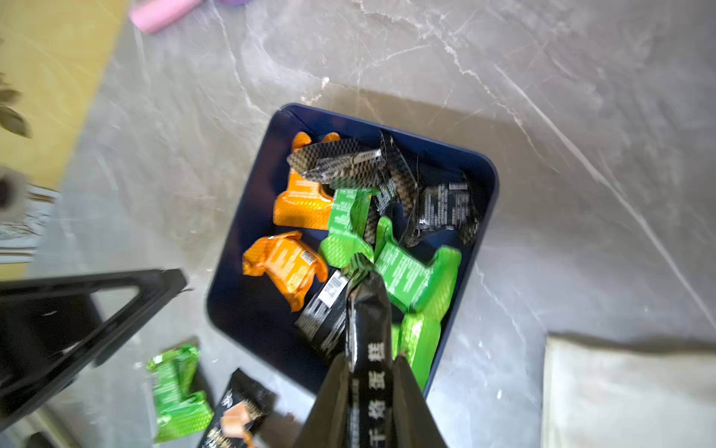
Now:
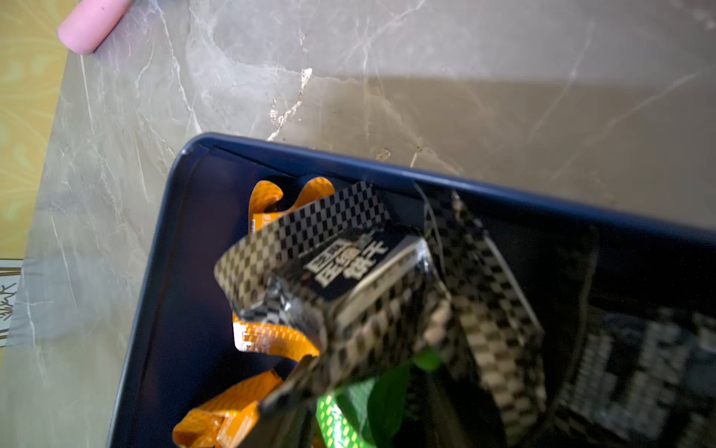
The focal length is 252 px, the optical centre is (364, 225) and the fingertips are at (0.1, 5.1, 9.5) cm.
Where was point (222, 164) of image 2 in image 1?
[287, 119]
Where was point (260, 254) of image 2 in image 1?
[310, 155]
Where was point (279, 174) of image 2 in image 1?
[309, 131]
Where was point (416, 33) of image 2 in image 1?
[385, 71]
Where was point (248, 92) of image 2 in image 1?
[287, 84]
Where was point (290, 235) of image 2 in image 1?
[322, 151]
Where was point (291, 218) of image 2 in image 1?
[322, 145]
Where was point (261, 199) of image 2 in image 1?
[299, 142]
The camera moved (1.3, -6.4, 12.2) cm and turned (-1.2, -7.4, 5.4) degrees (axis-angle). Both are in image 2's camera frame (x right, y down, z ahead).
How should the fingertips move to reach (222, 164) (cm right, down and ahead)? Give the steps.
Match in image 1: (287, 119)
Lens distortion: small
Corrected for the turn = (287, 119) rotated by (1.2, 7.4, -5.4) degrees = (311, 122)
Shift in x = 311 - 222 = 89 px
Pixels from centre = 311 - 364 = -53 px
Depth = (focal length · move right - pixels from centre · move ahead) / shift = (252 · 1.3 - (-53) · 12.2) / 89 = (327.6 - (-646.6)) / 89 = 974.2 / 89 = 10.9 cm
Right of the camera ≈ -6.1 cm
Down from the camera ≈ -2.5 cm
Offset = (right, down, depth) - fingertips = (-6.1, -2.5, 10.9) - (0.1, 5.1, 9.5) = (-6.2, -7.6, 1.4) cm
Would the fingertips close on that exact spot? no
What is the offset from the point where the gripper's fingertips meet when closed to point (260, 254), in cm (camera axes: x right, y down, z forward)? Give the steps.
Match in image 1: (310, 155)
Lens distortion: small, but non-square pixels can throw off triangulation
Depth by eye ≈ 8.7 cm
Right of the camera = (x - centre x) · depth / focal length = (260 - 364) · 8.7 / 252 = -3.6 cm
Down from the camera = (y - centre y) · depth / focal length = (254 - 225) · 8.7 / 252 = 1.0 cm
Offset = (right, down, depth) - fingertips = (-3.6, 1.0, 8.7) - (0.1, 5.1, 9.5) = (-3.7, -4.1, -0.8) cm
Would the fingertips close on that exact spot? no
